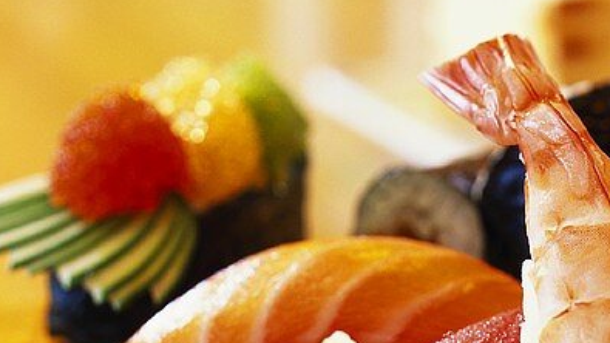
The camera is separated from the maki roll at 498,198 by 60 cm.
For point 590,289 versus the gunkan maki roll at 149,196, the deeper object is the gunkan maki roll at 149,196.
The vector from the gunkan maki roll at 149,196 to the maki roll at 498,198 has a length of 6 cm.
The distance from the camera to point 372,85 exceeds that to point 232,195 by 29 cm.
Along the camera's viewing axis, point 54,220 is 60 cm out.
